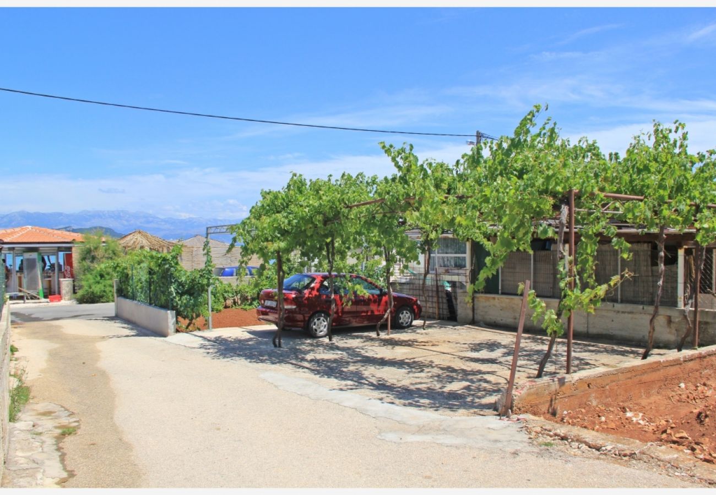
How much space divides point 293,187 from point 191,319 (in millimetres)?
5211

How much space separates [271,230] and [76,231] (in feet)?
112

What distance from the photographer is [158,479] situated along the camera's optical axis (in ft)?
17.6

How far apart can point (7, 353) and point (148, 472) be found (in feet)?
12.5

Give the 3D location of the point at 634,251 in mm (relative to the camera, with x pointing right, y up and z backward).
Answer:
(6669, -100, -14195)

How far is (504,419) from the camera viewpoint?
282 inches

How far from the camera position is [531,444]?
6199 mm

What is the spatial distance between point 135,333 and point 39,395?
7.37 m

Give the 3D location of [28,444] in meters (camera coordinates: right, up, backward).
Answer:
(-3.59, -2.15, -6.41)

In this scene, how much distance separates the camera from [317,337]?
14.5 m

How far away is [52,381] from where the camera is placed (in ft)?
32.3

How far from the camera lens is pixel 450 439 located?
650cm

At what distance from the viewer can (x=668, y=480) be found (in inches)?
202

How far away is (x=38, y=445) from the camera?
6.41 meters

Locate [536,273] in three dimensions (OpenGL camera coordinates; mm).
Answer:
(4916, -705, -16172)

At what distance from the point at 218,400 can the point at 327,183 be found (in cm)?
562

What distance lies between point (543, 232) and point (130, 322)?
579 inches

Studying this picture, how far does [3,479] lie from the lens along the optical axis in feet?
17.4

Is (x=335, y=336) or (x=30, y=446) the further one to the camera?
(x=335, y=336)

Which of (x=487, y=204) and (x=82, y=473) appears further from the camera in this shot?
(x=487, y=204)

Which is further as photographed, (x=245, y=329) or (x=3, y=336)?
(x=245, y=329)

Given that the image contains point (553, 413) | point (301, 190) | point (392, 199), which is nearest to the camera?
point (553, 413)

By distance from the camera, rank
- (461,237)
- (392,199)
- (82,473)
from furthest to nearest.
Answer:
(461,237) > (392,199) > (82,473)
